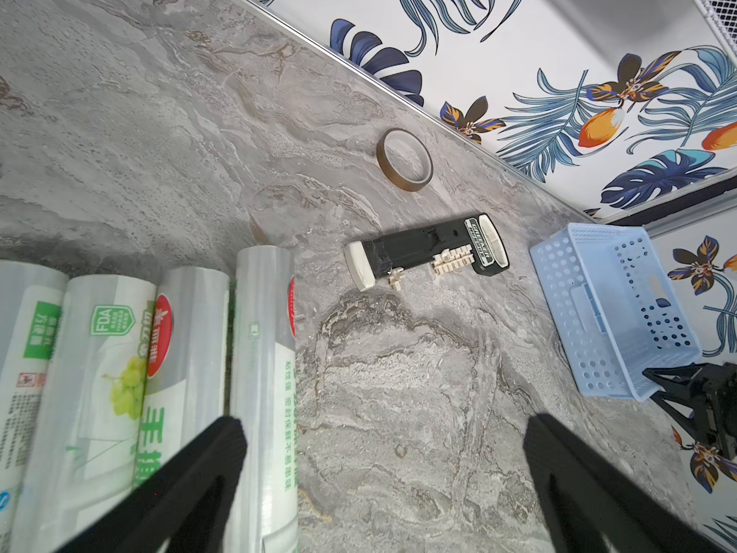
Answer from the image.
- What left/right and up/down correction puts the outermost roll at (261, 525) dead ahead of the jaws? Give it in centimetres. Number only. Use signs: + is right and down.
= [-8.0, 14.3]
- sideways + vertical offset from gripper axis to the plastic wrap at (80, 467)
Give it in centimetres. Number only. Count right and down as positive.
= [-16.6, 8.1]
- Tool tip moves 5.5 cm along its heading. Still short of the plastic wrap at (80, 467) afterwards? (Y/N)
= N
